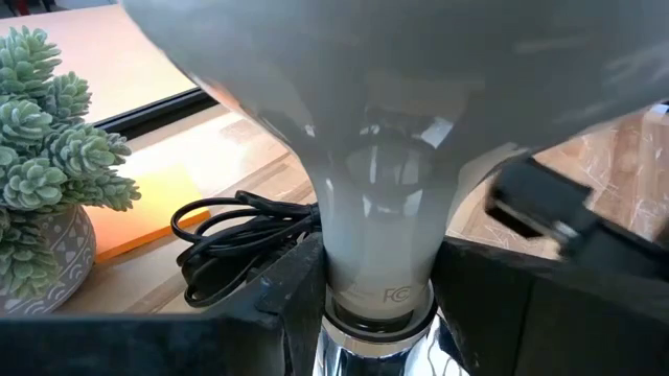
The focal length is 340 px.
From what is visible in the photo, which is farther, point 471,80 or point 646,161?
point 646,161

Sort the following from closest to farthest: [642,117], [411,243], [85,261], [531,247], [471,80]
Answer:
[471,80]
[411,243]
[85,261]
[531,247]
[642,117]

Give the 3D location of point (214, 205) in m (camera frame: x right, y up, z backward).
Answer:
(-0.091, -0.011, -0.251)

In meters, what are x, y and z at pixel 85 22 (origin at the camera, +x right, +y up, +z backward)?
(-0.522, 0.349, -0.692)

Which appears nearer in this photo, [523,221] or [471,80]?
[471,80]

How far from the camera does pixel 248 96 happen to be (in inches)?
2.46

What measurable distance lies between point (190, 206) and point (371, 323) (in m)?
0.189

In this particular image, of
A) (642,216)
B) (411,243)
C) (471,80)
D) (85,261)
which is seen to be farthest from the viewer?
(642,216)

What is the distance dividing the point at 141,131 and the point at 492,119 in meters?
0.355

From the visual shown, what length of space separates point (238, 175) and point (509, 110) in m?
0.257

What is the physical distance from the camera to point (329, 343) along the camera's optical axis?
10.1 cm

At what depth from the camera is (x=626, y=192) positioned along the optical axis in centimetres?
28.1

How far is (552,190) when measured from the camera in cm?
14.0

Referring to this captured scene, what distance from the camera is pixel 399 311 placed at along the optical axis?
0.093 meters

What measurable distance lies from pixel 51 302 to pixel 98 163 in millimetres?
86

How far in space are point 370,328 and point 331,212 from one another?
0.038 metres

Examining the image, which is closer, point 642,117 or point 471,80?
point 471,80

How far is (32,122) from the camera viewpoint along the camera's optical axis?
12.8cm

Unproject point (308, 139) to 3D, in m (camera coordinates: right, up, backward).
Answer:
(-0.006, 0.010, -0.066)

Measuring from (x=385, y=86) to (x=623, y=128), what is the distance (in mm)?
443

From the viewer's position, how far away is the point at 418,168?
0.065 metres

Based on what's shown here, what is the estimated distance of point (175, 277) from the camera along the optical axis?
0.204 metres

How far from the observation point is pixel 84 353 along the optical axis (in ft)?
0.114
